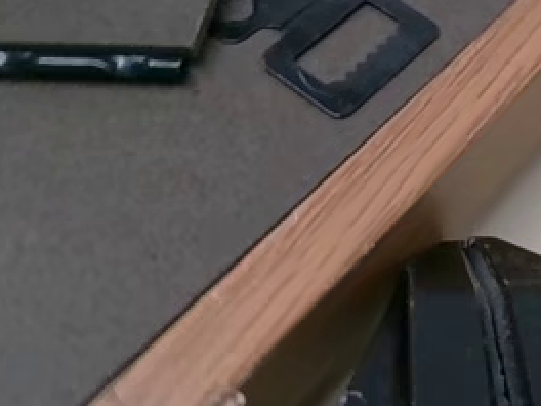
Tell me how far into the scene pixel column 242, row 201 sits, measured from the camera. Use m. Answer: 0.089 m
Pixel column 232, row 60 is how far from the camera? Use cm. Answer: 10.2 cm
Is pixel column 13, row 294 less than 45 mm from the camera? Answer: No
